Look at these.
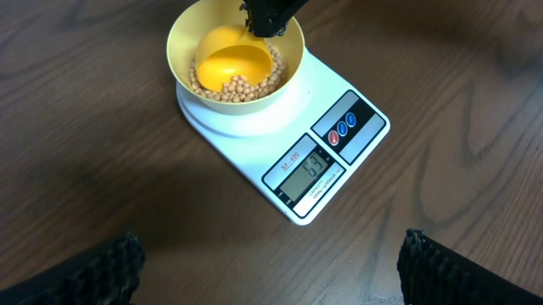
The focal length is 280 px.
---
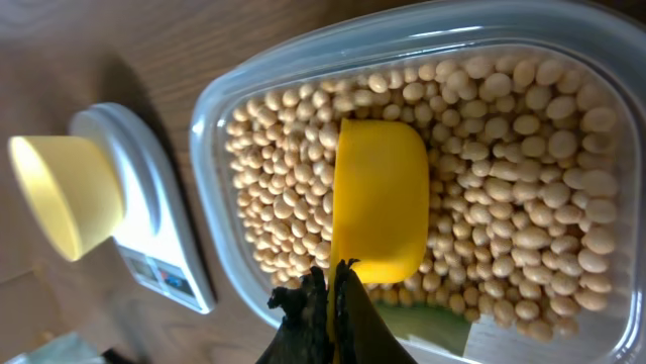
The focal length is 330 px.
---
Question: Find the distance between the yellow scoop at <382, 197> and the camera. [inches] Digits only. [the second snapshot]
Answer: 4.3

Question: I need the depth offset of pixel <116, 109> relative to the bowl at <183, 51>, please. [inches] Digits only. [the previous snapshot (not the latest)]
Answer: 1.5

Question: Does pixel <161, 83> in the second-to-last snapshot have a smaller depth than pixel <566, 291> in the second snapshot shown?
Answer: No

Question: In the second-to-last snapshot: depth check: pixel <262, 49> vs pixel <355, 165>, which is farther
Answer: pixel <355, 165>

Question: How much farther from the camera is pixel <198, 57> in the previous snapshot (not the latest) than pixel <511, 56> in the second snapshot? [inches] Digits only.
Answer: 5.7

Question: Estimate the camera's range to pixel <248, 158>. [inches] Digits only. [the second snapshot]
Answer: 5.9

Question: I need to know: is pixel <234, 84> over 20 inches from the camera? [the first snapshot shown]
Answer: No

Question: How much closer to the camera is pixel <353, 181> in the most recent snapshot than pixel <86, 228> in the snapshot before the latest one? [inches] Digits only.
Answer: 5.6

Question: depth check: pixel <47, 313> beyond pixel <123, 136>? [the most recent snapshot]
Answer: Yes

